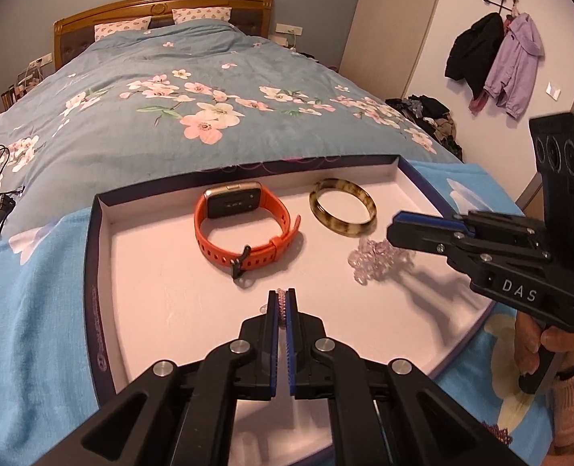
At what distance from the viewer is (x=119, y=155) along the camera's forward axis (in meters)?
0.284

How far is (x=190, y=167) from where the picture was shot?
0.320 meters

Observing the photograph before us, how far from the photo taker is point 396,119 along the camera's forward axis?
0.723m

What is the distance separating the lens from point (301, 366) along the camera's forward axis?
0.236 feet

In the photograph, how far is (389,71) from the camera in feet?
5.360

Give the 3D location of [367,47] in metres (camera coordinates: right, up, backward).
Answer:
(0.759, 1.703, -1.718)

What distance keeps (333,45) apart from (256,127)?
2322 mm

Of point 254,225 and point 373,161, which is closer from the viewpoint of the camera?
point 254,225

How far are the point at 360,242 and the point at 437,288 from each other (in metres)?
0.081

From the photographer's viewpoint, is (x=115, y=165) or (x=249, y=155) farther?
(x=249, y=155)

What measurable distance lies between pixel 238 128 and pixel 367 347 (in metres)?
0.378

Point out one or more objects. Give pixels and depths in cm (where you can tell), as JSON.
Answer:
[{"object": "bangle", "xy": [343, 207]}, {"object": "tray", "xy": [93, 256], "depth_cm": 11.2}, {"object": "pink bead strand", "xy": [282, 306]}]

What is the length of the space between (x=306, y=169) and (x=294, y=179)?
1.4 centimetres

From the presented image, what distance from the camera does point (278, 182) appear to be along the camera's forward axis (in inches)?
7.90

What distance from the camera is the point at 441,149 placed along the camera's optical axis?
0.640 m

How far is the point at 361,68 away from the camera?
189.5 centimetres

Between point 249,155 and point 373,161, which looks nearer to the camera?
point 373,161

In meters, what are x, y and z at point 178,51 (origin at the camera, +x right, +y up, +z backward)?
(-0.536, 0.916, -0.904)
